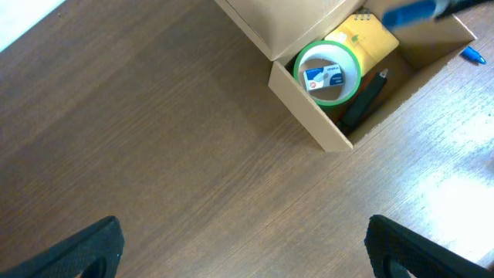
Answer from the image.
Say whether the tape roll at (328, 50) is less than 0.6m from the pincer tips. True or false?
True.

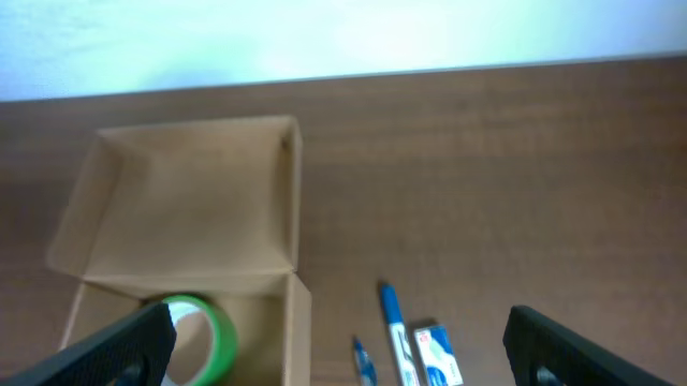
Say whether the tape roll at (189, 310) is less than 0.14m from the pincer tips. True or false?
False.

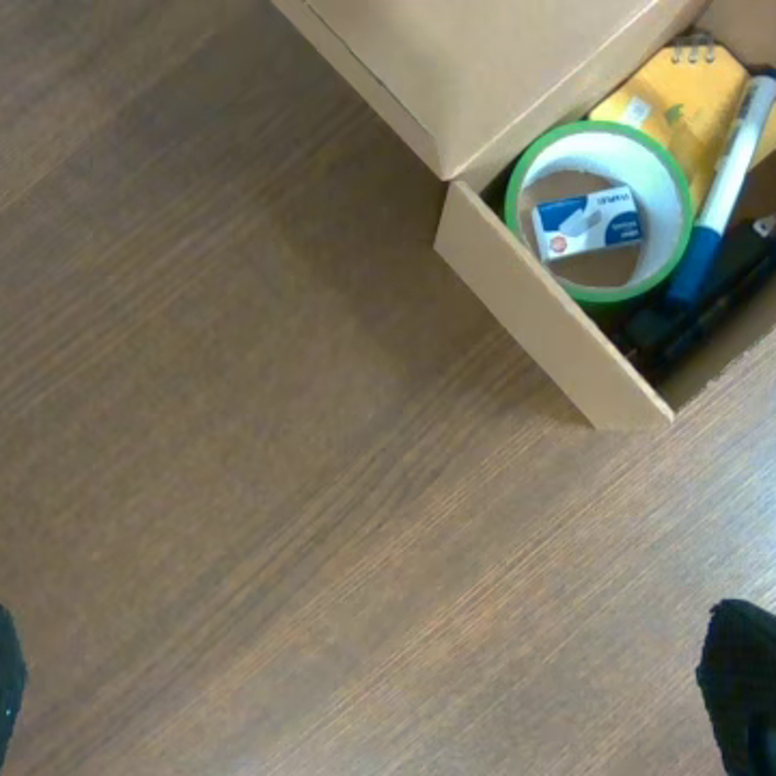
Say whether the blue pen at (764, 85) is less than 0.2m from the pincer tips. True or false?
False.

